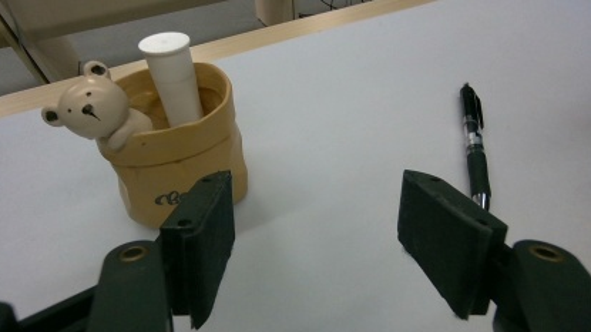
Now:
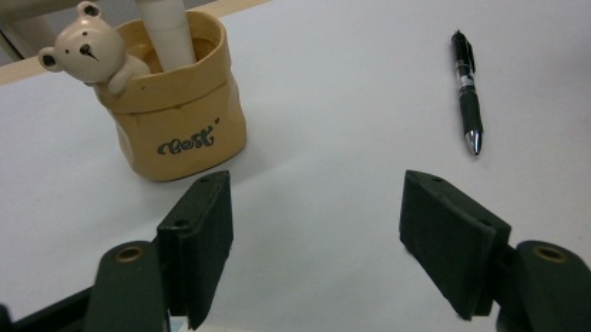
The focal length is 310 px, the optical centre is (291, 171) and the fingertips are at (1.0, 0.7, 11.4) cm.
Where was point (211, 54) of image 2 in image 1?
[215, 111]
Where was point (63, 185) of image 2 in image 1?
[59, 225]
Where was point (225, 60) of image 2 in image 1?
[229, 116]
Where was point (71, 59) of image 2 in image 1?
[73, 117]
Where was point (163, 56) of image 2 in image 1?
[168, 107]
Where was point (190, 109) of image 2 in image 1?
[190, 163]
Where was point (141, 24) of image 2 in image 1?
[148, 74]
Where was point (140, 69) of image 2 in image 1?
[142, 124]
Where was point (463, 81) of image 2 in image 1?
[471, 138]
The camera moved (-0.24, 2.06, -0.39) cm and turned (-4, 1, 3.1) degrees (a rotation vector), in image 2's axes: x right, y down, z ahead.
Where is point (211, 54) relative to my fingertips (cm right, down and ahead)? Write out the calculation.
In image 1: (215, 111)
Lens distortion: small
Without the rotation = (215, 111) rotated by (4, -1, -3.1) degrees = (204, 92)
Parallax in y = 92 - 54 = 38 px
Pixels from centre = 92 - 171 = -79 px
Depth = (focal length * move down - pixels from centre * move ahead) / parallax = (310 * 2.06 - (-79) * (-0.39)) / 38 = (638.6 - 30.81) / 38 = 607.79 / 38 = 16.0 cm
Right of the camera = (x - centre x) * depth / focal length = (211 - 291) * 16.0 / 310 = -4.1 cm
Down from the camera = (y - centre y) * depth / focal length = (54 - 171) * 16.0 / 310 = -6.0 cm
Offset = (right, down, depth) - fingertips = (-4.1, -6.0, 16.0) - (1.0, 0.7, 11.4) = (-5.1, -6.7, 4.6) cm
If I closed now, would that point be between the fingertips? no
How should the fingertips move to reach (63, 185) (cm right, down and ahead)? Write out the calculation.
In image 1: (59, 225)
Lens distortion: small
Without the rotation = (59, 225) rotated by (4, -1, -3.1) degrees = (56, 216)
Parallax in y = 216 - 185 = 31 px
Pixels from centre = 216 - 171 = 45 px
Depth = (focal length * move down - pixels from centre * move ahead) / parallax = (310 * 2.06 - 45 * (-0.39)) / 31 = (638.6 - (-17.55)) / 31 = 656.15 / 31 = 21.2 cm
Right of the camera ≈ -15.8 cm
Down from the camera ≈ 1.0 cm
Offset = (right, down, depth) - fingertips = (-15.8, 1.0, 21.2) - (1.0, 0.7, 11.4) = (-16.8, 0.3, 9.8) cm
If I closed now, would that point be between the fingertips? no
